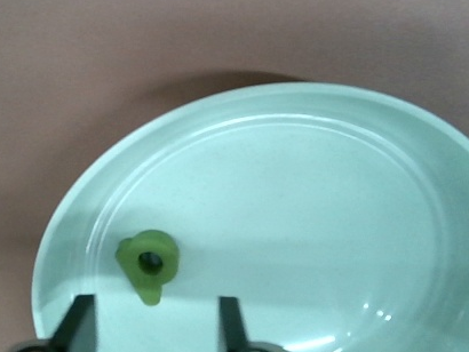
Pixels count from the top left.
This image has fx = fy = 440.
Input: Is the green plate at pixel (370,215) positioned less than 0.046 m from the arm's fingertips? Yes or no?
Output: no
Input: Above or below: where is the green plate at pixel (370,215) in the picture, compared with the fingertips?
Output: above
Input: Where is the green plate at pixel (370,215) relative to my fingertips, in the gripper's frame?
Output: 0.089 m right, then 0.033 m up, then 0.027 m forward
